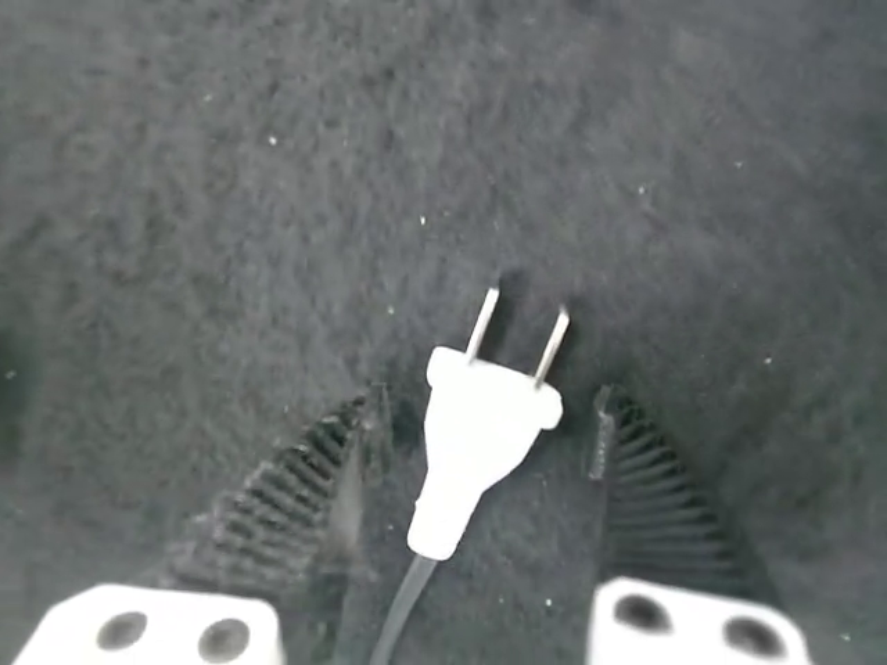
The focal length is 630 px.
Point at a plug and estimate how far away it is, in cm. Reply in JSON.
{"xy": [478, 442], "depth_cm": 11.6}
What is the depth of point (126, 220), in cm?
11.3
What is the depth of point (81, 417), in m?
0.126
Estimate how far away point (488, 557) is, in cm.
12.9
